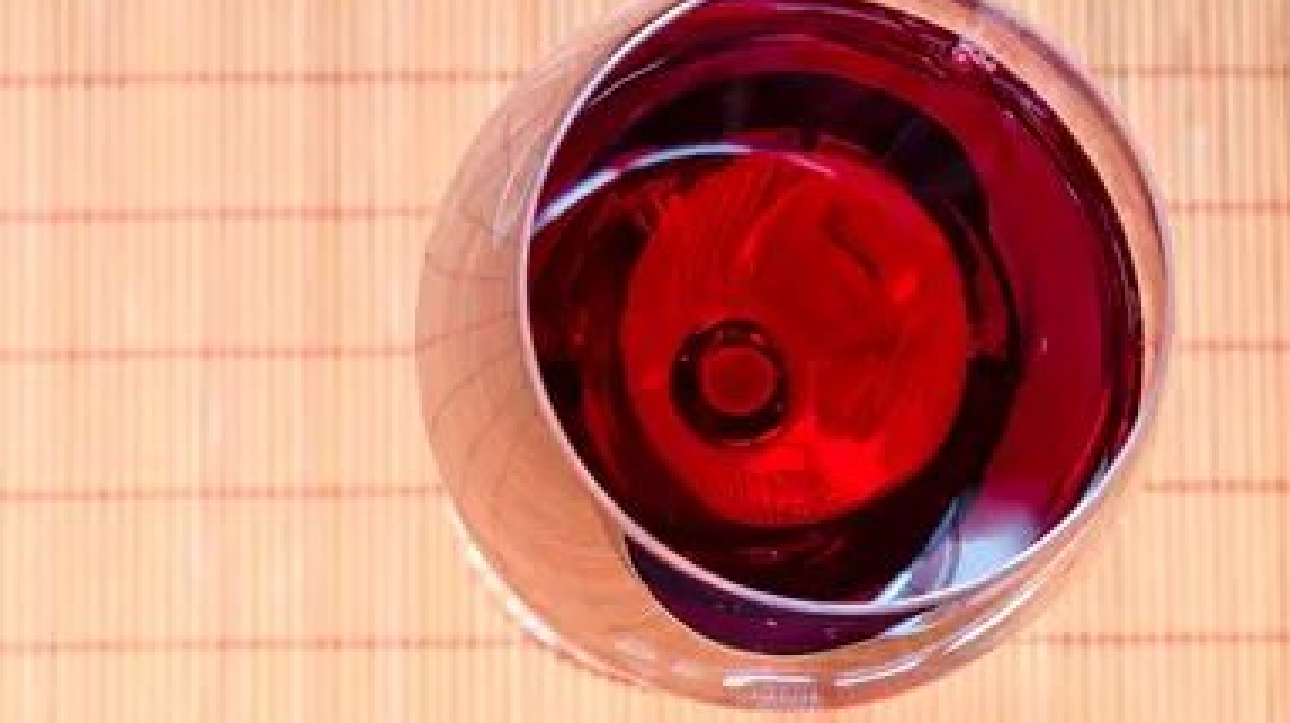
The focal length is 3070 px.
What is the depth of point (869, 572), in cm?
34.6
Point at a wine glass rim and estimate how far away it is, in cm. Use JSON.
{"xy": [1072, 79], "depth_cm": 32.2}
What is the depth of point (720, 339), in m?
0.36
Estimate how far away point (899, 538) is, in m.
0.35
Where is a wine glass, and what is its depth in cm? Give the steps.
Location: (795, 336)
Edges: (491, 586), (1092, 86)
Size in pixels = √((1092 − 491)² + (586 − 86)²) = 782 px
Real size ≈ 8.8 cm
Depth = focal length × real size ÷ size in pixels = 3070 × 8.8 ÷ 782 = 34.5 cm
